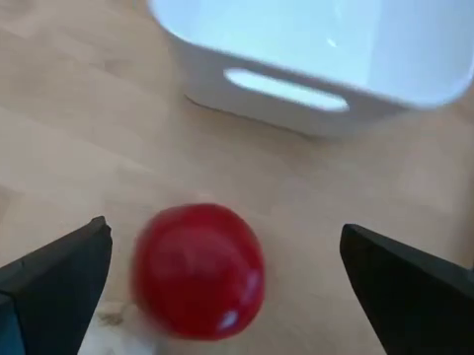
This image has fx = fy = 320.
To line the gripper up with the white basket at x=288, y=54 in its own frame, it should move 4.8 centimeters right and 5.9 centimeters up.
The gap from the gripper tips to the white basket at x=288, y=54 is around 15.4 centimeters.
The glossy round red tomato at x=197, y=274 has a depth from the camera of 14.0 centimeters.
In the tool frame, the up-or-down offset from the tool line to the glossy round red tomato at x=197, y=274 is 3.2 centimeters down.
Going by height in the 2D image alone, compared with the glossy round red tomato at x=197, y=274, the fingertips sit higher.
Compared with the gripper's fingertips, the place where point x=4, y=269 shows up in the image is lower.
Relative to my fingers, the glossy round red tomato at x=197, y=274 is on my left.
